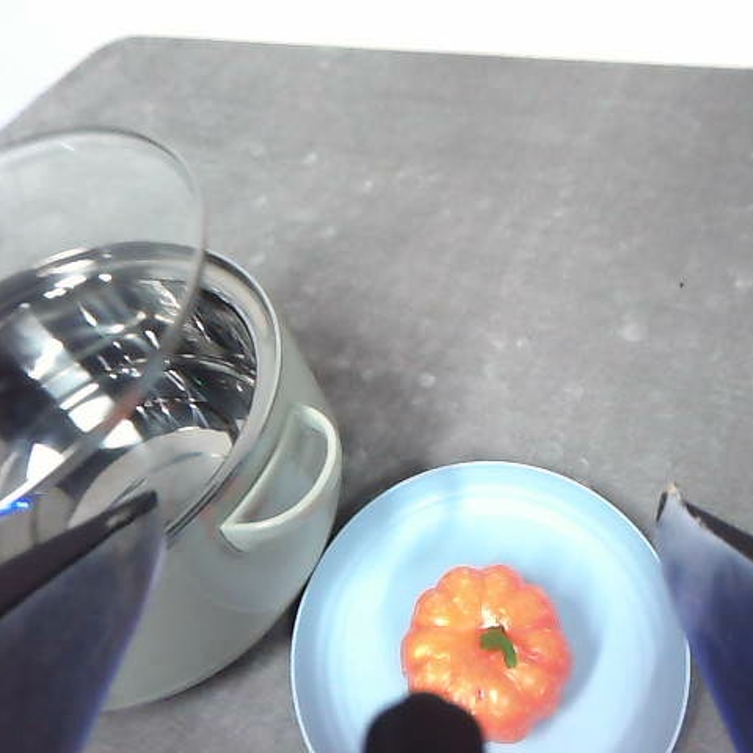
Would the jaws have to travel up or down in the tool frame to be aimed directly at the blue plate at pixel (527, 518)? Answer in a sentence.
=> In gripper coordinates, the vertical direction toward the blue plate at pixel (527, 518) is down.
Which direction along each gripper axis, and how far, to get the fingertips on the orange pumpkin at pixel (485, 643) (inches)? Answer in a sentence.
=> In the end effector's own frame, reaching the orange pumpkin at pixel (485, 643) takes a move of 1.3 inches to the right, 6.1 inches down and 5.4 inches forward.
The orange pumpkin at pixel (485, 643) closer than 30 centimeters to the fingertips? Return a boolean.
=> True
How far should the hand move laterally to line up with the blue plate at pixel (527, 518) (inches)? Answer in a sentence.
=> The lateral offset of the blue plate at pixel (527, 518) from the gripper fingertips is 2.7 inches to the right.
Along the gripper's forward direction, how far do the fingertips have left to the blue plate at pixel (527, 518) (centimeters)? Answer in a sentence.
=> Along where the gripper points, the separation between its tips and the blue plate at pixel (527, 518) is 23.6 centimeters.
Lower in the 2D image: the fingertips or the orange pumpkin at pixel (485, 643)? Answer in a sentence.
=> The orange pumpkin at pixel (485, 643) is lower in the 2D image.
